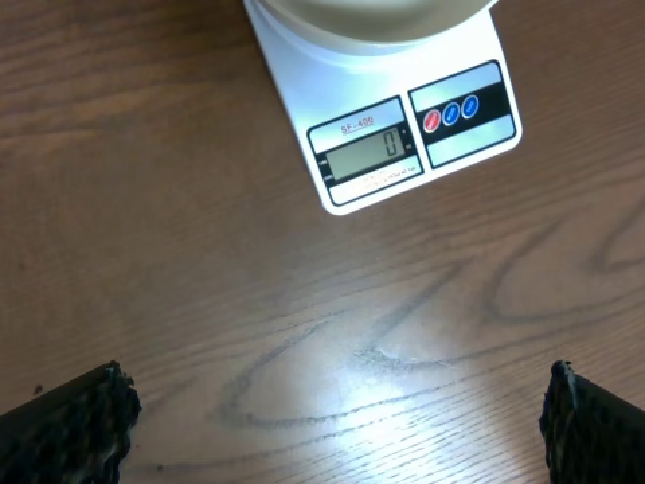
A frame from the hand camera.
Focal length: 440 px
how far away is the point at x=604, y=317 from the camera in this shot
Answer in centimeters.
Around 33.3 cm
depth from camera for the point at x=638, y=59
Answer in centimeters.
Around 31.8 cm
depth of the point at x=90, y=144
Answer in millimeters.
Around 295 mm
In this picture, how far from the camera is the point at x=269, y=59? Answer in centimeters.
Around 28.1 cm
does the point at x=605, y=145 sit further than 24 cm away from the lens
Yes
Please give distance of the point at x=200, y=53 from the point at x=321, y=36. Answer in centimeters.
Around 12.3 cm
